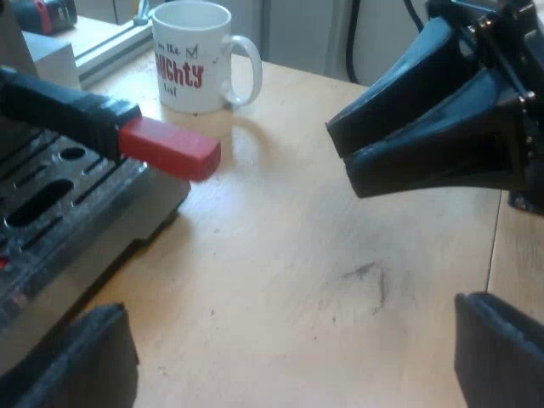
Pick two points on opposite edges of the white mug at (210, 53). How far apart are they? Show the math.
Actual span ≈ 10.9 cm
Opposite edges: (155, 60), (257, 49)
Span in pixels = √((257 − 155)² + (60 − 49)²) = 103 px
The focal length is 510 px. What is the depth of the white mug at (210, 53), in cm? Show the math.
Depth = focal length × actual span / span in pixels = 510 × 10.9 / 103 = 54.0 cm
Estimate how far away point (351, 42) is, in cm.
126.9
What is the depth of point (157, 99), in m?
0.584
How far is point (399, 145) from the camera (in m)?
0.226
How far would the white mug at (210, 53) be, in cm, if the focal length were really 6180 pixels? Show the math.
Depth = focal length × actual span / span in pixels = 6180 × 10.9 / 103 = 654.0 cm
